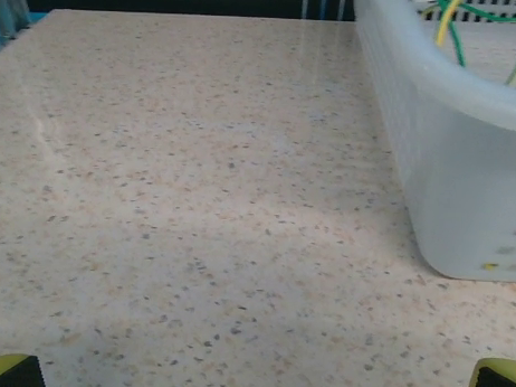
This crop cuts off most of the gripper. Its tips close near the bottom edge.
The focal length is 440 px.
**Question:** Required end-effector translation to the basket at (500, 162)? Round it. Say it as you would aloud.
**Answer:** Three inches to the right, one inch up, two inches forward

